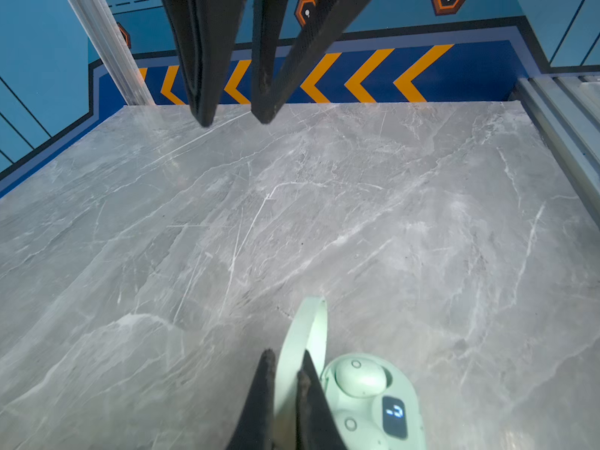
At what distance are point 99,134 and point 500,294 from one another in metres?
0.61

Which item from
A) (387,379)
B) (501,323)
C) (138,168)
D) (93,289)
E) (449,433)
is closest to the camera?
(387,379)

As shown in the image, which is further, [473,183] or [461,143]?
[461,143]

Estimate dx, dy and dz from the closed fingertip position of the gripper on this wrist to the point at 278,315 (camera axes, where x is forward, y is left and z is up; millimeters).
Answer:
(106, 12, -18)

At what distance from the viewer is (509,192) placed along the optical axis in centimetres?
25.7

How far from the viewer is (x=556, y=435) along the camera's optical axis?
14.7cm

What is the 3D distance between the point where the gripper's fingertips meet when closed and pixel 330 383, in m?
0.03

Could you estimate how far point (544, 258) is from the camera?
0.21 m

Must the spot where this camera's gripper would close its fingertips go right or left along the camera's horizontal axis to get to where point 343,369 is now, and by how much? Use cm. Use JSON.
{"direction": "right", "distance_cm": 2.5}

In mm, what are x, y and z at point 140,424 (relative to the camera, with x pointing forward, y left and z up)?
(162, 105, -123)

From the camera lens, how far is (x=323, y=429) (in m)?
0.06

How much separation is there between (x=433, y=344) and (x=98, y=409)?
235mm

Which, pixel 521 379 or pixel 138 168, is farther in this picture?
pixel 138 168

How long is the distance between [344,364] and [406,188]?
0.21m

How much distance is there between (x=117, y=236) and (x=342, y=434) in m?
0.29

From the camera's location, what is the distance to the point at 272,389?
7.4 centimetres

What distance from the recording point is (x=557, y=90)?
14.32 inches

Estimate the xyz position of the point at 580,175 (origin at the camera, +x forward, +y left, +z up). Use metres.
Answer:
(0.264, -0.275, 0.046)

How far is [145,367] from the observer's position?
18.4 centimetres

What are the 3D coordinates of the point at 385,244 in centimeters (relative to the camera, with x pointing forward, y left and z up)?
(23.3, -7.6, -1.6)

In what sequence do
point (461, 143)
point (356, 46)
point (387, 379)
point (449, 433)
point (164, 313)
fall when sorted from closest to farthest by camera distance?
1. point (387, 379)
2. point (449, 433)
3. point (164, 313)
4. point (461, 143)
5. point (356, 46)

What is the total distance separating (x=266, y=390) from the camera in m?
0.07

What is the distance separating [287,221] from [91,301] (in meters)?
0.20

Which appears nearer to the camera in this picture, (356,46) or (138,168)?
(138,168)

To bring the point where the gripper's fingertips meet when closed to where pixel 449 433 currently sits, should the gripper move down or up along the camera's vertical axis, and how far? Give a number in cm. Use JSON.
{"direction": "down", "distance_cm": 6.1}

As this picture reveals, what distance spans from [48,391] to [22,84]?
46.9cm

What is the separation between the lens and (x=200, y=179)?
0.32 m
